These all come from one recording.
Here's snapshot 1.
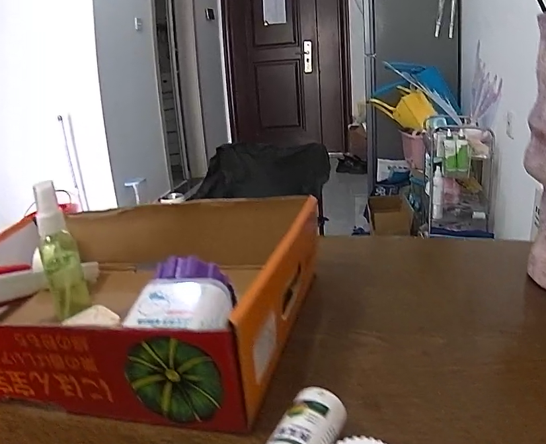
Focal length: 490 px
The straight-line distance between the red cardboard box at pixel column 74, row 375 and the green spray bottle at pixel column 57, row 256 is 12.6cm.
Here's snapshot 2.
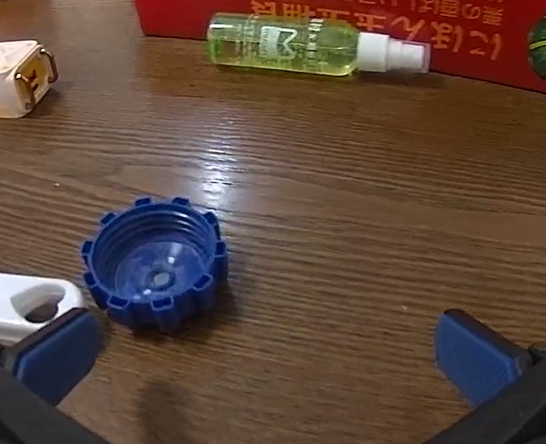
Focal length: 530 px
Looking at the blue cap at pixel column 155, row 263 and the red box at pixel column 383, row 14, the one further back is the red box.
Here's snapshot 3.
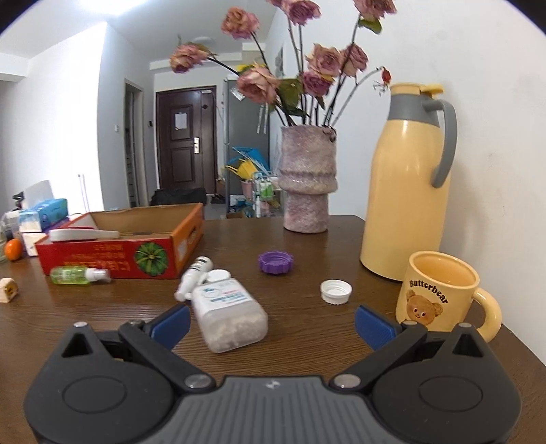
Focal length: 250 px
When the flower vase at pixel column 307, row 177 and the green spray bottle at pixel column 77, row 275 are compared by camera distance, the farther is the flower vase.
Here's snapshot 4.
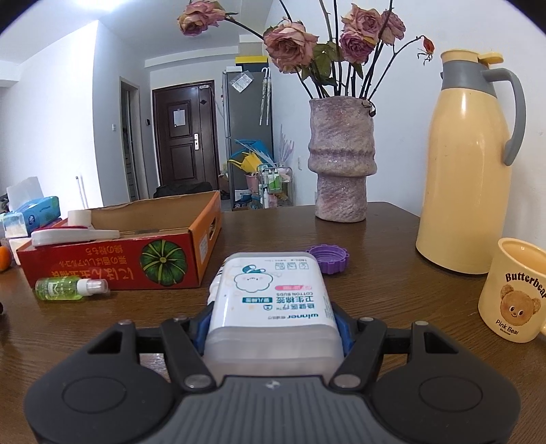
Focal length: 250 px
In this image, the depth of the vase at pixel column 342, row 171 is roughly 42.7cm.
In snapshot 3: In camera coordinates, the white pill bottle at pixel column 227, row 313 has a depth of 23.9cm.
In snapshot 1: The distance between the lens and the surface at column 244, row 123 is 483.3cm.
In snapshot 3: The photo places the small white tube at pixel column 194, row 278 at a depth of 33.9cm.
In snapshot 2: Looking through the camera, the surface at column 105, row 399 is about 17.0cm away.
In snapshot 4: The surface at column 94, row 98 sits 189.0cm from the camera.
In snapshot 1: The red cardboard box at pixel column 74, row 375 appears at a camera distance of 26.8cm.
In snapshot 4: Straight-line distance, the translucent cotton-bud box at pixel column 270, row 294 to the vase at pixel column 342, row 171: 37.0cm.
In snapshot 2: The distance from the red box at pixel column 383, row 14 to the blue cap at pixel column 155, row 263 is 19.5cm.
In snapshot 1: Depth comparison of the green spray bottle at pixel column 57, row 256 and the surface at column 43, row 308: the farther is the surface at column 43, row 308.
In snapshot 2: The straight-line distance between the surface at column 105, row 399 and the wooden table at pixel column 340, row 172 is 14.3cm.
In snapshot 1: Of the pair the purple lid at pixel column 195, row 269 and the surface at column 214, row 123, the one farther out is the surface at column 214, row 123.
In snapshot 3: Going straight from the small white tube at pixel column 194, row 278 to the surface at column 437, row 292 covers 30.4cm.
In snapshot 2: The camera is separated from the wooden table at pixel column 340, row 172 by 24.5cm.
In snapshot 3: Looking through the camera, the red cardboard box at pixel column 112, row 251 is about 34.9cm away.
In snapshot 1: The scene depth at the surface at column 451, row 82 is 272.2cm.
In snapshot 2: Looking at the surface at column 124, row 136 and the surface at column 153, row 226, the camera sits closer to the surface at column 153, row 226.
